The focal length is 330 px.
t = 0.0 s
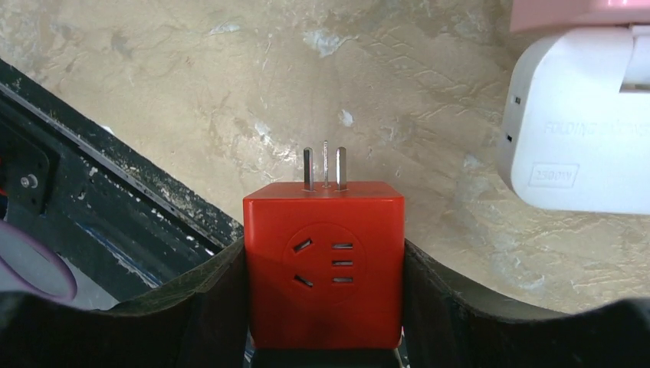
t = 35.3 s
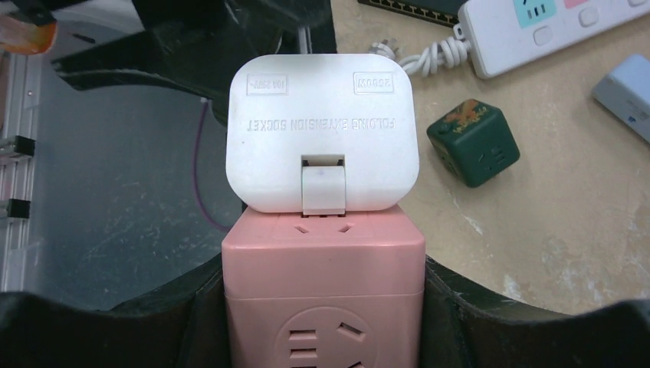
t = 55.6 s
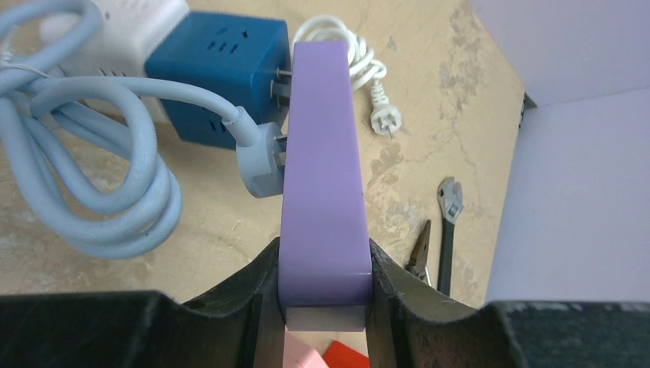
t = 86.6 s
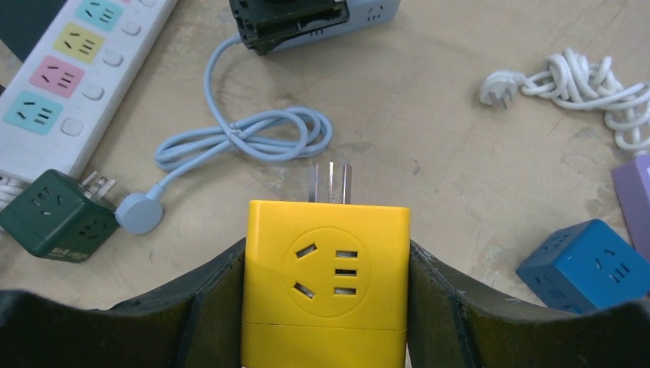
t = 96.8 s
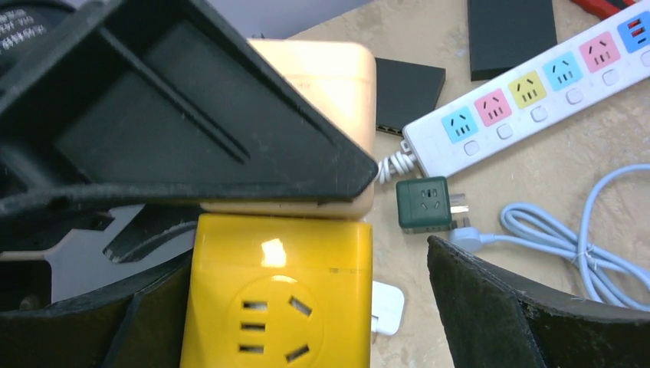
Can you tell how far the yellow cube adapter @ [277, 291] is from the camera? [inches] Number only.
3.9
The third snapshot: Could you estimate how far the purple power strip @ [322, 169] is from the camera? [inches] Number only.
5.1
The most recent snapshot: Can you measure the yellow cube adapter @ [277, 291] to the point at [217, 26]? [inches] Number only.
3.0
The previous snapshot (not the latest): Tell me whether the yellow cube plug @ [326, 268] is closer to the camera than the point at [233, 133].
yes
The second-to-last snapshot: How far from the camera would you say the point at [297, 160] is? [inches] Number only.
13.5
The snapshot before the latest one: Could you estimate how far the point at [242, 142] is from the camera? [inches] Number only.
12.0
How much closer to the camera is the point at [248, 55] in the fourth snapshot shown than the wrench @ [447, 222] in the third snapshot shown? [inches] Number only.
2.7
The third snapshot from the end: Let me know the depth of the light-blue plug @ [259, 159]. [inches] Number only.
5.8
